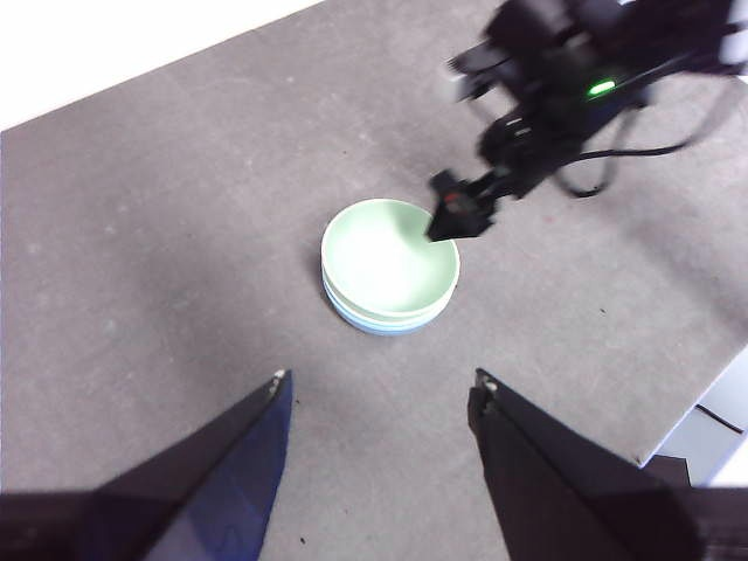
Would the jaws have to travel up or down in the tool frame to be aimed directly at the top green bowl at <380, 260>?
Down

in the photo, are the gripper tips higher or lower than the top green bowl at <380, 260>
Lower

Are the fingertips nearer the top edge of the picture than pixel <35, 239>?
No

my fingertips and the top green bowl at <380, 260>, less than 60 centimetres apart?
Yes

